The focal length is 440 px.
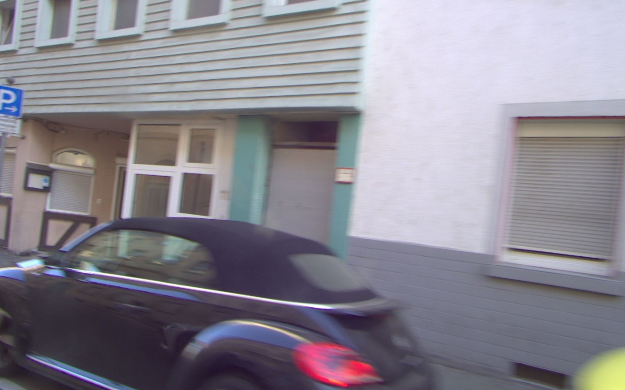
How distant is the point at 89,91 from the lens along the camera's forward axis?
333 inches

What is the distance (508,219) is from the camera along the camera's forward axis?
16.7 ft

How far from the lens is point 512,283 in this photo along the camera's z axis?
189 inches

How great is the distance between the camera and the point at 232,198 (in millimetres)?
6869

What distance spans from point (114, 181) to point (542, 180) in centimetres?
904

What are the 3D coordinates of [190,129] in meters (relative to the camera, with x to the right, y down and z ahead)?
(-2.15, -1.11, 7.82)

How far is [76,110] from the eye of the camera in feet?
28.0

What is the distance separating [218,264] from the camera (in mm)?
2783

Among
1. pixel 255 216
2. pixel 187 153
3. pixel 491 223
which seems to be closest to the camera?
pixel 491 223

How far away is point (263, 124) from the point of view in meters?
6.81

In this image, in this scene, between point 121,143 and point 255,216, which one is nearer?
point 255,216

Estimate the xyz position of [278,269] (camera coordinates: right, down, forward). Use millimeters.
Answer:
(-213, 454, 2715)

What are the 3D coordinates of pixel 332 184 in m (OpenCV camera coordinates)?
(0.30, -0.14, 6.42)

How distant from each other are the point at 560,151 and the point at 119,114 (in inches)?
275

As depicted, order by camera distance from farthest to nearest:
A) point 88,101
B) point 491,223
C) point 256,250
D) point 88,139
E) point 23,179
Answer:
point 88,139
point 23,179
point 88,101
point 491,223
point 256,250

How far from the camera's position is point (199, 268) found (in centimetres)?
297

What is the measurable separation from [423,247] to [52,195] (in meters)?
8.72

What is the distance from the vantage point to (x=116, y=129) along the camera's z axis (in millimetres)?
9571

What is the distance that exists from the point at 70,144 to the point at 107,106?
2777mm

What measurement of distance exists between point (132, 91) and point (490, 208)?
6.23 m

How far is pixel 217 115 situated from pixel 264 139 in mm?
871

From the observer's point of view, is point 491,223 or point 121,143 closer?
point 491,223

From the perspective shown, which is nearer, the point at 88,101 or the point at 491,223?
the point at 491,223
